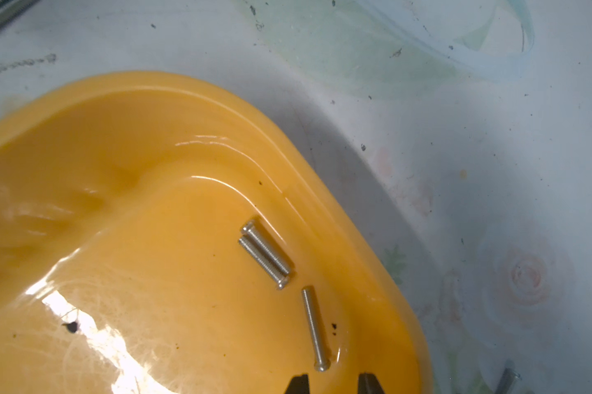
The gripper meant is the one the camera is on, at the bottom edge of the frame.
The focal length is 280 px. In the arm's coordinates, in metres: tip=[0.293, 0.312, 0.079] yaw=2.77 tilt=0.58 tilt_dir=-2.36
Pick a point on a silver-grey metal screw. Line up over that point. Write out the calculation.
Silver-grey metal screw: pixel (247, 244)
Spot straight below the gripper: (298, 331)
Gap right in the picture: about -0.030 m
Gap up in the picture: about 0.046 m
Picture right, in the arm's axes = (cos(yaw), sin(yaw)) = (cos(2.77), sin(2.77)) = (-0.932, 0.363)
Picture up, in the arm's axes = (-sin(yaw), cos(yaw)) = (-0.363, -0.932)
Move = gap right * picture right + gap up * picture up = -0.030 * (-0.932, 0.363) + 0.046 * (-0.363, -0.932) = (0.011, -0.054) m
New position = tip + move = (0.293, 0.312) + (0.011, -0.054) = (0.304, 0.258) m
Distance to move = sqrt(0.011^2 + (-0.054)^2) = 0.055 m
Lined up before the move (within 0.02 m)? 0.055 >= 0.02, so no
